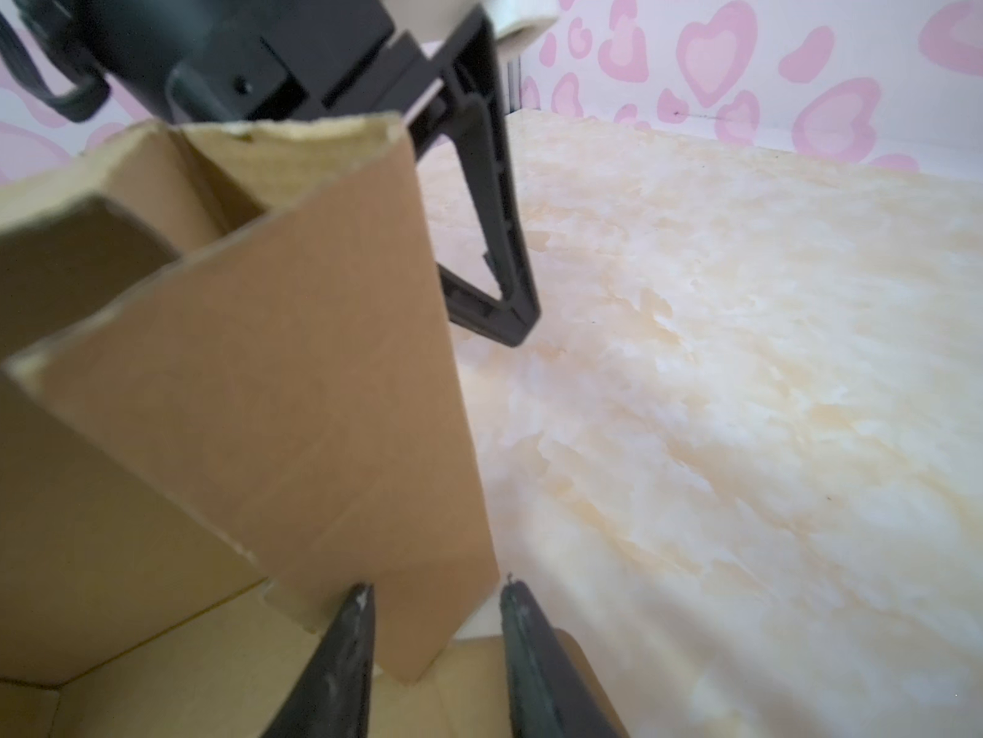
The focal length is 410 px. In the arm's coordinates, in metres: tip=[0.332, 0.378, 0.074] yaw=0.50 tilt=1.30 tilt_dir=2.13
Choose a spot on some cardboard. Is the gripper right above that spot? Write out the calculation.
Cardboard: at (43, 577)
Spot straight below the gripper: (476, 688)
Offset right in the picture ~ -0.123 m
Offset up in the picture ~ 0.016 m
Picture right, in the arm's axes = (cos(yaw), sin(yaw)) = (cos(0.50), sin(0.50)) = (0.878, 0.479)
Picture up, in the arm's axes = (-sin(yaw), cos(yaw)) = (-0.479, 0.878)
Move = offset right * picture right + offset up * picture up = -0.123 * (0.878, 0.479) + 0.016 * (-0.479, 0.878) = (-0.116, -0.045) m
Goal = tip + move = (0.332, 0.378) + (-0.116, -0.045) = (0.216, 0.333) m
Length of the move = sqrt((-0.116)**2 + (-0.045)**2) = 0.124 m
Lined up (within 0.02 m)? 0.124 >= 0.02, so no
